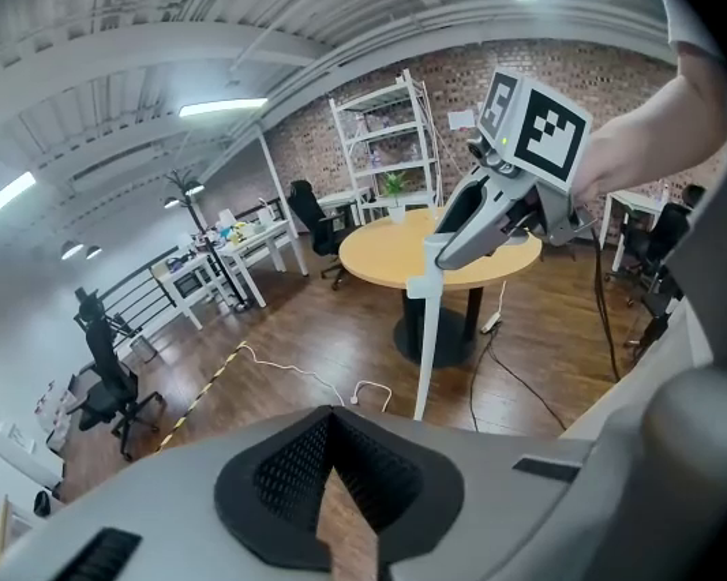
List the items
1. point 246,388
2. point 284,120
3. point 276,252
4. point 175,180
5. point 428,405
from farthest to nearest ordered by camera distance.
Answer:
point 284,120 > point 276,252 > point 175,180 > point 246,388 > point 428,405

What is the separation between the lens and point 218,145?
3.834 metres

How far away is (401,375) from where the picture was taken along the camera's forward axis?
1199 millimetres

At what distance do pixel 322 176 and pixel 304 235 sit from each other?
4.397ft

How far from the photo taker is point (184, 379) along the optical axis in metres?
1.339

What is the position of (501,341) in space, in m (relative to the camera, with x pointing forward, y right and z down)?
(1.246, 0.923, 0.326)

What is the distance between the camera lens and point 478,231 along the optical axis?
7.05 inches

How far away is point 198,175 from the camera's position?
4.735 metres

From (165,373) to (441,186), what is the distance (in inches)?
157.73

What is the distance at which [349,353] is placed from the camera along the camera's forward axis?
1.407m

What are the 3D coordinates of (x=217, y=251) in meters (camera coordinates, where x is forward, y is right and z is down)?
(1.943, -1.626, -0.462)

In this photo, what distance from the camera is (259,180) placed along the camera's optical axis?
13.587 ft

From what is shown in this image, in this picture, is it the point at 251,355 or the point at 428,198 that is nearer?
the point at 251,355

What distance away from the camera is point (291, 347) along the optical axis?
5.088ft

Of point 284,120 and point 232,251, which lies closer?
point 232,251

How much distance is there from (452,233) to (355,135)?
3.411m

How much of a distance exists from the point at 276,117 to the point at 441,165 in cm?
314.5
